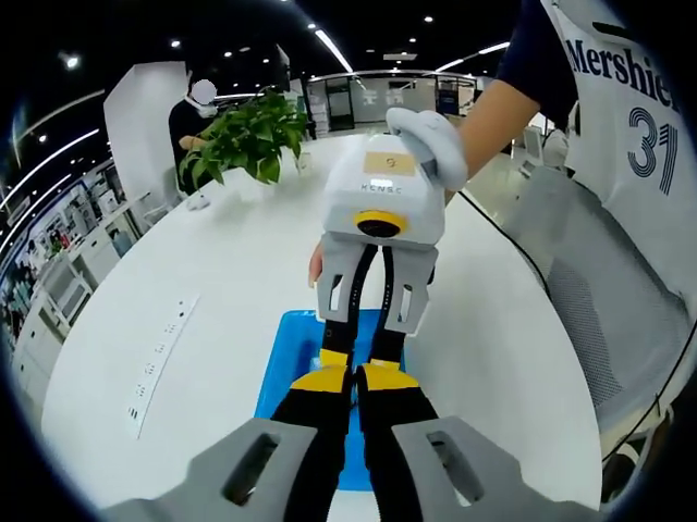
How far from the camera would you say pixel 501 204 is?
2178 mm

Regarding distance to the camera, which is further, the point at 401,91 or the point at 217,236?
the point at 401,91

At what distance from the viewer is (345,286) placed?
164 mm

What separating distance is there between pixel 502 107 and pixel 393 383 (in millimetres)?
285

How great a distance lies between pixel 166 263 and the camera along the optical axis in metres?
0.44

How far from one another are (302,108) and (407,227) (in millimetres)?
1851

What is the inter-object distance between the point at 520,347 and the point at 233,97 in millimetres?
6182

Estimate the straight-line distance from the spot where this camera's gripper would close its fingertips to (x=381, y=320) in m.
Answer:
0.05

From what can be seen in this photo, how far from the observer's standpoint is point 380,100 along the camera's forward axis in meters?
5.20

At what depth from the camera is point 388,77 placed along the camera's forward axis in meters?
4.74

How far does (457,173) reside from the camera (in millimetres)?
108

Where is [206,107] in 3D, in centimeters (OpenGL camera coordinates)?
(-88.7, 94.3, -93.6)

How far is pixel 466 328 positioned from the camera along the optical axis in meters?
0.25

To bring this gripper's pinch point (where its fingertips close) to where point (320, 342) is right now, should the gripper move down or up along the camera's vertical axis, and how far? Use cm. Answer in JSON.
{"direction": "down", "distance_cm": 3.4}

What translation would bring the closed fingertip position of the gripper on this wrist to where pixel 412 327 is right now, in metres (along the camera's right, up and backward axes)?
(0.037, 0.014, -0.034)

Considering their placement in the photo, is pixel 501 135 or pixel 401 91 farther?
pixel 401 91

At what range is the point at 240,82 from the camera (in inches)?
141.28

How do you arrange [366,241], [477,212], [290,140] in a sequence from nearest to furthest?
[366,241] < [477,212] < [290,140]

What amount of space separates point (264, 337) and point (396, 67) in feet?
22.88

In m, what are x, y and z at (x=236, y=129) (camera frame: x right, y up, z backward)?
(-0.306, 0.351, -0.476)

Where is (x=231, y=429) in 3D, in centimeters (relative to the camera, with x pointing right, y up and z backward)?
(-12.8, -17.5, -17.0)

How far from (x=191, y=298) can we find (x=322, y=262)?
1.047 ft

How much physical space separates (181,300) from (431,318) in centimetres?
41.6

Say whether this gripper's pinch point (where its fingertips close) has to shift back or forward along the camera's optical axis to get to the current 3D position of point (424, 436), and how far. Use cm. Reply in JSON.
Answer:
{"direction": "back", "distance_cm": 6.8}

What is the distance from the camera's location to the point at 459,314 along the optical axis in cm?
26.5

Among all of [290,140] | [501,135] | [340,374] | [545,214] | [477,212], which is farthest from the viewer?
[290,140]

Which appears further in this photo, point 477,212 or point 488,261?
point 477,212
